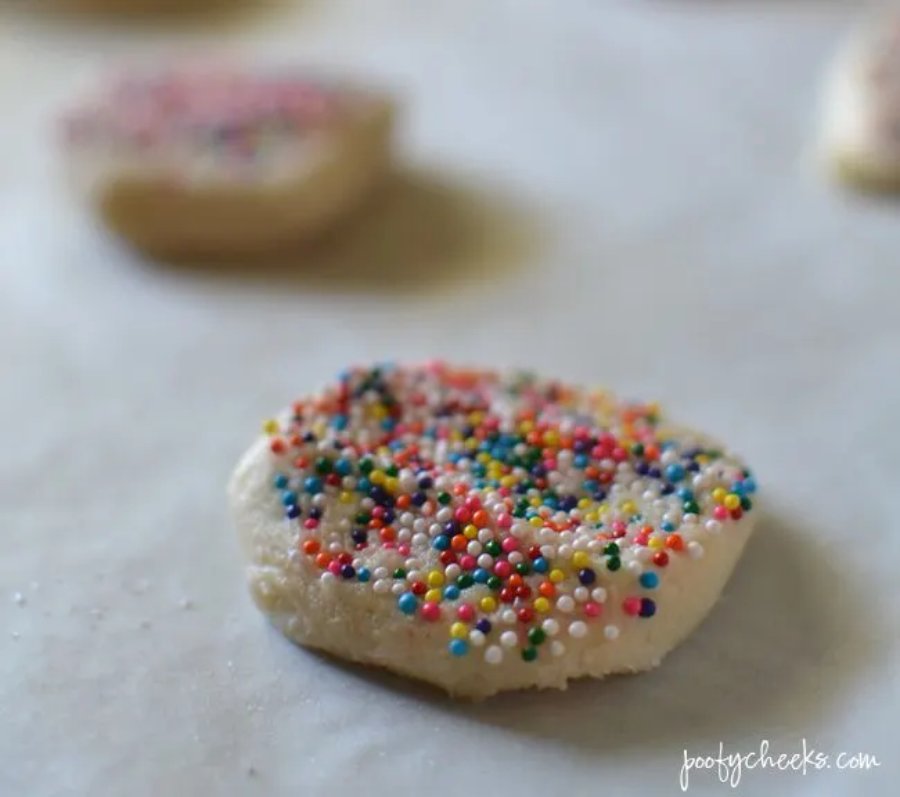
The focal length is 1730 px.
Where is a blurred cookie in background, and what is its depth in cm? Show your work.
Location: (226, 158)
Endpoints: (68, 163), (389, 150)
Span in the image = sqrt((389 - 68)^2 + (163 - 150)^2) = 321 px
Real span ≈ 4.4 cm
Depth = focal length * real span / span in the image = 1730 * 4.4 / 321 = 23.7 cm
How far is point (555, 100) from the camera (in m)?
0.28
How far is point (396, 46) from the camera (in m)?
0.30
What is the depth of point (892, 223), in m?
0.23
